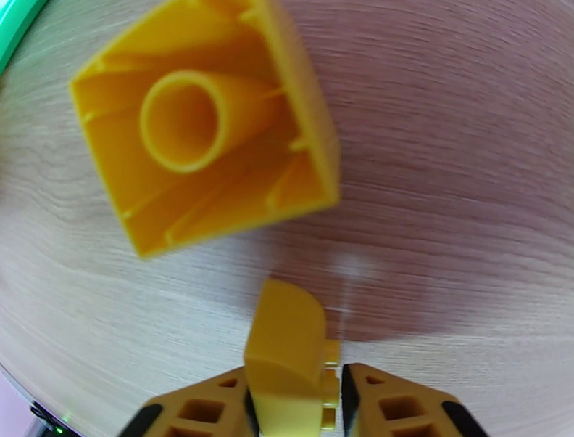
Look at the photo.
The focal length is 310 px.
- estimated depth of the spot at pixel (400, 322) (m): 0.090
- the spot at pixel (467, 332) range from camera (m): 0.088
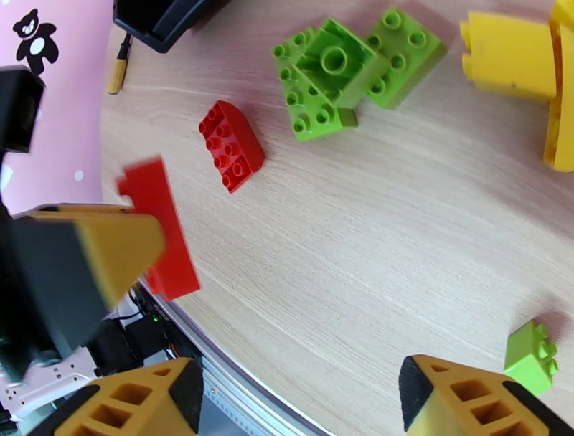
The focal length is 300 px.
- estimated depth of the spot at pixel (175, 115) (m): 0.271
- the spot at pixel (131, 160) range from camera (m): 0.367
